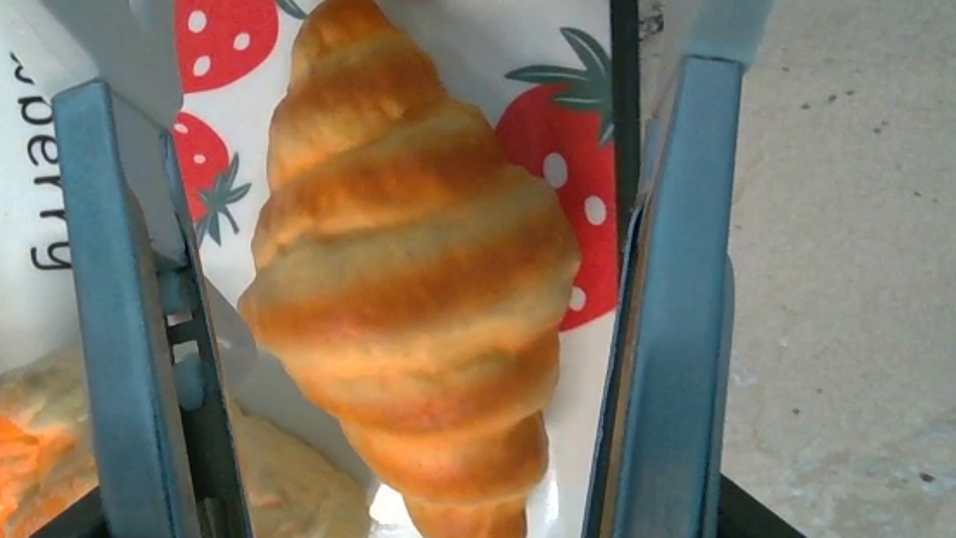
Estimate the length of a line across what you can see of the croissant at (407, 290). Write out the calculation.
Actual size ≈ 7.4 cm
Opposite edges: (297, 383), (539, 180)
Size in pixels = √((539 − 297)² + (383 − 180)²) = 316 px
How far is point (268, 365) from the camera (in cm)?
19.9
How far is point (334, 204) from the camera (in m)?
0.148
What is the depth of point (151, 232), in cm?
7.3
